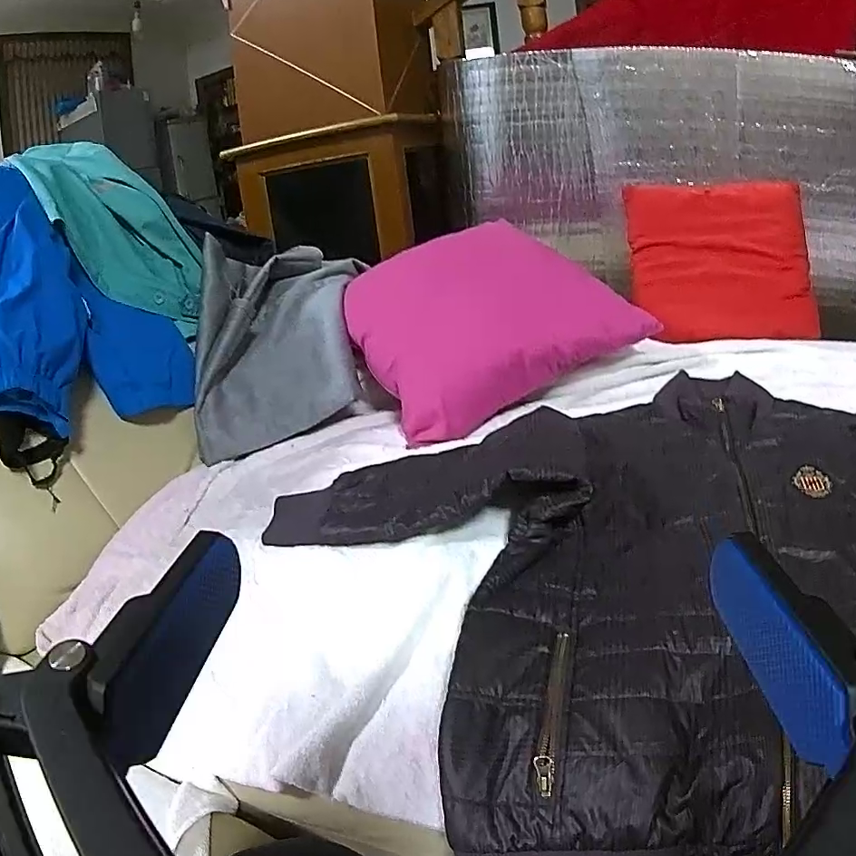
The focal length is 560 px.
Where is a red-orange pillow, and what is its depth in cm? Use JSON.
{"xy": [721, 258], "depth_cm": 104.6}
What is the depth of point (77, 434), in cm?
55.0
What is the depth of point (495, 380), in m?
0.72
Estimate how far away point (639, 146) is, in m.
1.14
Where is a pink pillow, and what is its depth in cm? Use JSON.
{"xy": [473, 320], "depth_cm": 76.3}
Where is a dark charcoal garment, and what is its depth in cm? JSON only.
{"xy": [615, 766], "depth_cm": 28.5}
